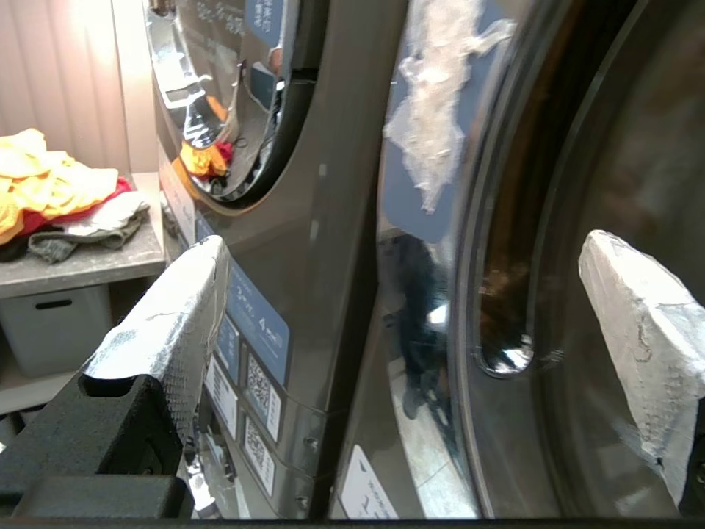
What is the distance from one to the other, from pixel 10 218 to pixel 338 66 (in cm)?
103.9

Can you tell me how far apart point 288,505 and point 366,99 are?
1.832 ft

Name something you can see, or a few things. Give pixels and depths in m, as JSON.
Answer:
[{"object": "clothes", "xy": [35, 194], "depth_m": 1.089}]

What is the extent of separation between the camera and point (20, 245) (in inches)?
43.68

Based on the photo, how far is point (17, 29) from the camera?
1.257 metres

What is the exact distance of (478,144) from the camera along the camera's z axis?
0.160 m

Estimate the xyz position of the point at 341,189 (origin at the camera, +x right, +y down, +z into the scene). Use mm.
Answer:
(-9, -59, 380)

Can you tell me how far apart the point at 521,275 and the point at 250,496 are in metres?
0.744

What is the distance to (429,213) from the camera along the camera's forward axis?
0.601 ft

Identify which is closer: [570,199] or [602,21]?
[602,21]

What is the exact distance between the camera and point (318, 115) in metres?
0.355

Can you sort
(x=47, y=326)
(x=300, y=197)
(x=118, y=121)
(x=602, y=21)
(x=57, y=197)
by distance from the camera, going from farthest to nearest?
(x=118, y=121)
(x=47, y=326)
(x=57, y=197)
(x=300, y=197)
(x=602, y=21)

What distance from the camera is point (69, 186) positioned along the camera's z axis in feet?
3.730

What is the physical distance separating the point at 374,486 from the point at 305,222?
220mm

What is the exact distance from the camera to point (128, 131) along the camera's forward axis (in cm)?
149.2

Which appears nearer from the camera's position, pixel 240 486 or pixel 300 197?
pixel 300 197

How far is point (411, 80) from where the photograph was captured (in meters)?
0.184

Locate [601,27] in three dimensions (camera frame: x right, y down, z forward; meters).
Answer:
(0.078, -0.075, 0.147)
